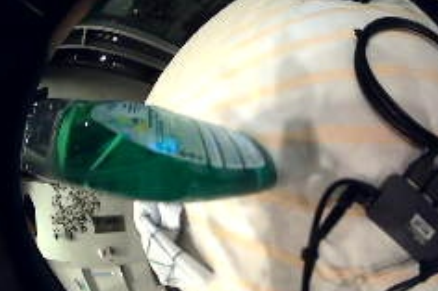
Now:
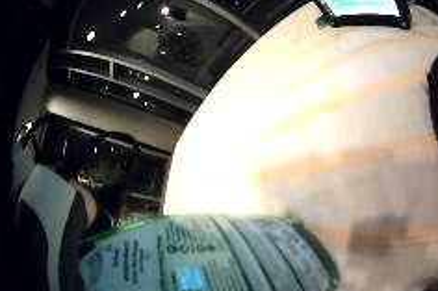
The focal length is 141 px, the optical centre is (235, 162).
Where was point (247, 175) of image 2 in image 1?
[211, 108]
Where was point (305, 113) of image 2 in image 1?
[258, 57]
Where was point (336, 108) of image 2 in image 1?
[281, 52]
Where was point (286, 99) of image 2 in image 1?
[246, 47]
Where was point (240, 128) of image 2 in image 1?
[207, 73]
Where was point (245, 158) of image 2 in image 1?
[210, 96]
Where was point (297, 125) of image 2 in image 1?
[251, 65]
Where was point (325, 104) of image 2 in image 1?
[274, 50]
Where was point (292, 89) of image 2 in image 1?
[252, 40]
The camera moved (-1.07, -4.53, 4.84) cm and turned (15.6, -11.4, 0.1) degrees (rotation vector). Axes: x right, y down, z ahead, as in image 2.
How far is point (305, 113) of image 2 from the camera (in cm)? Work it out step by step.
Same point in image 1: (258, 57)
Lens distortion: too large to triangulate
Estimated depth ≈ 14.4 cm
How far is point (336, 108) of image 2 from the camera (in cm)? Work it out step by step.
Same point in image 1: (281, 52)
Lens distortion: too large to triangulate
Estimated depth ≈ 11.2 cm
